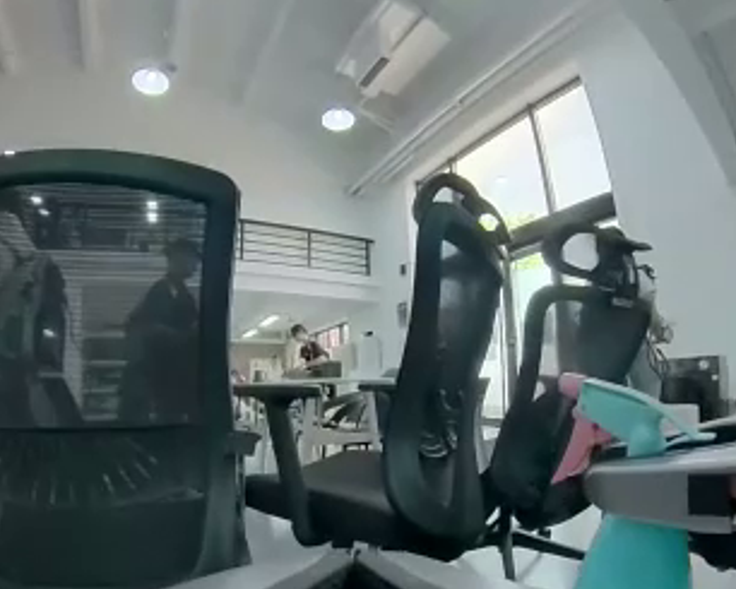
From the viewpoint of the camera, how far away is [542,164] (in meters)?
4.387

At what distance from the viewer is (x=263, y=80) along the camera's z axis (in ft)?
18.176

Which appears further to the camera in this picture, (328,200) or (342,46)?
(328,200)

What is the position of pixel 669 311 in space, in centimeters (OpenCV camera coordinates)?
(276.5, 4.1, 285.4)

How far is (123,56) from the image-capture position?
475.5 centimetres

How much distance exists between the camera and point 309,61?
5.283 metres

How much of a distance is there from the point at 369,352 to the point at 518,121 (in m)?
4.101

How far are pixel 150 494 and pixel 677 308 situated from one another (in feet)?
12.884

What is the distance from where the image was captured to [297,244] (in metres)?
6.182

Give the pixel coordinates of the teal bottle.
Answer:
[633,556]

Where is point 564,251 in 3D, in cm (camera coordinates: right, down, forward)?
(51.6, -12.7, 92.0)

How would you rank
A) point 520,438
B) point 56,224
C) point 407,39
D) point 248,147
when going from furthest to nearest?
1. point 248,147
2. point 407,39
3. point 520,438
4. point 56,224

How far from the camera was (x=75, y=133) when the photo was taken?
4.708 meters

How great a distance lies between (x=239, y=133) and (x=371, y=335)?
4165mm

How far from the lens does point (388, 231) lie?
6.494 meters

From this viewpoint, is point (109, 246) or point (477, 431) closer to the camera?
point (109, 246)

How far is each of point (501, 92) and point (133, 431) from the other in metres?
5.357

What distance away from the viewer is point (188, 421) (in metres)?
0.440
